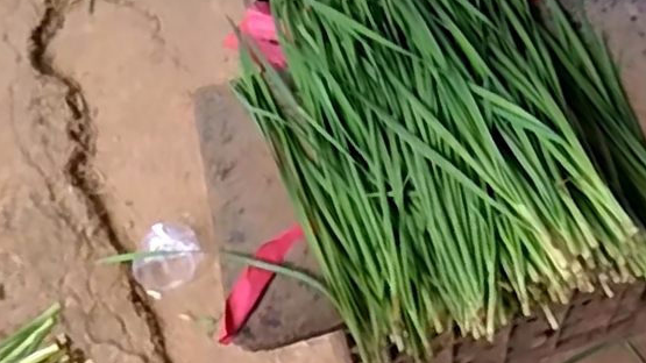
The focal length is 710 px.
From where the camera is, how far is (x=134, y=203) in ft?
3.136

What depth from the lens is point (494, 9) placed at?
614 millimetres

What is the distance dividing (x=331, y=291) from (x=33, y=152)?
579 mm

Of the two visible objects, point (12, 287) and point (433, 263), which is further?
point (12, 287)

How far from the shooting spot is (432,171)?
50.5 centimetres

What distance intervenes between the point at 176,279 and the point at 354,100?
40.1cm

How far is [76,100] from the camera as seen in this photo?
3.442 feet

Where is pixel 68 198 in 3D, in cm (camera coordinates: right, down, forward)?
(-31.0, 1.7, 93.8)

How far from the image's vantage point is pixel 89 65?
1.084 m

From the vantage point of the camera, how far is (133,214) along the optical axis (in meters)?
0.947

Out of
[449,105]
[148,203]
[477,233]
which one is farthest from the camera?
[148,203]

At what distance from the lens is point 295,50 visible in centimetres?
65.1

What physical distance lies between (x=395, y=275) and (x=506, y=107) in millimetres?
142

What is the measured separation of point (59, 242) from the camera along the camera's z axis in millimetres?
902

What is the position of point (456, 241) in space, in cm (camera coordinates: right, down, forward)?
(9.2, 4.1, 47.7)

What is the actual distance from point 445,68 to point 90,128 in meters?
0.634

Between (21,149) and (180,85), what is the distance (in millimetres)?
217

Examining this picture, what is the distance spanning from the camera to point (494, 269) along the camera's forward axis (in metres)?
0.458

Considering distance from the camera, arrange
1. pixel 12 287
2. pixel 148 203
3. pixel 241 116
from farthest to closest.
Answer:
pixel 148 203, pixel 12 287, pixel 241 116

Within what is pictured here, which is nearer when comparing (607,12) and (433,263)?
(433,263)

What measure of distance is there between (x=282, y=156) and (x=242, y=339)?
15.5 cm

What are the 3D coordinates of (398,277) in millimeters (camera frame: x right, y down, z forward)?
(54, 66, 497)
